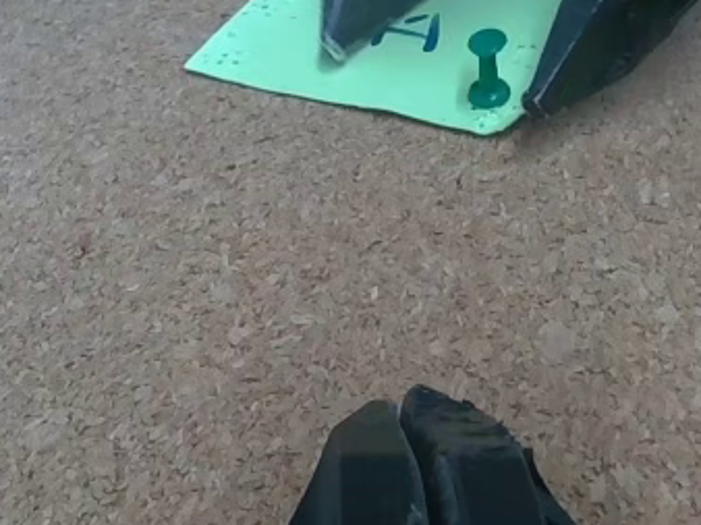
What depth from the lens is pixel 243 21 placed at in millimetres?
192

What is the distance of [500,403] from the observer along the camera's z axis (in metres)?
0.108

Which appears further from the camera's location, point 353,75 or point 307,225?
point 353,75

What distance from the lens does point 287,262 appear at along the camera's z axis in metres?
0.132

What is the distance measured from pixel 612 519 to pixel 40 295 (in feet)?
0.313

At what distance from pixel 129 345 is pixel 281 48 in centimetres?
8.4

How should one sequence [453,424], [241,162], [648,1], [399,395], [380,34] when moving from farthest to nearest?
[380,34] > [241,162] > [648,1] > [399,395] > [453,424]

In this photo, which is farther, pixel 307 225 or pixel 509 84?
pixel 509 84

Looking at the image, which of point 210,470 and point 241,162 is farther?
point 241,162

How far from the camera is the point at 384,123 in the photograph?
157mm

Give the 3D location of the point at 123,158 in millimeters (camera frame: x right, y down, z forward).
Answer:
(-44, -20, 160)

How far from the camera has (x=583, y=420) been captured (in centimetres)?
10.4

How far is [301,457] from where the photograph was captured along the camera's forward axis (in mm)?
105

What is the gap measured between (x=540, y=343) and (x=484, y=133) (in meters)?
0.050

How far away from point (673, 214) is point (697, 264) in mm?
11

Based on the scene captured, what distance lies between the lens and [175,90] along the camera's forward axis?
0.176 metres

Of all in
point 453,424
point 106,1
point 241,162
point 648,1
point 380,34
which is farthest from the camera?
point 106,1

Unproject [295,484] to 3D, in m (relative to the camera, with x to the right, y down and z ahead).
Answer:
(-0.007, 0.029, 0.102)

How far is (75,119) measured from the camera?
0.173 metres

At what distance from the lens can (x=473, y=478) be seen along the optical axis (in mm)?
76

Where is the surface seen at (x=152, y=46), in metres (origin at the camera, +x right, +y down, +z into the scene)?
(-0.045, -0.049, 0.190)

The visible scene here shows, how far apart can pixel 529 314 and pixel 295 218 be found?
0.145 feet
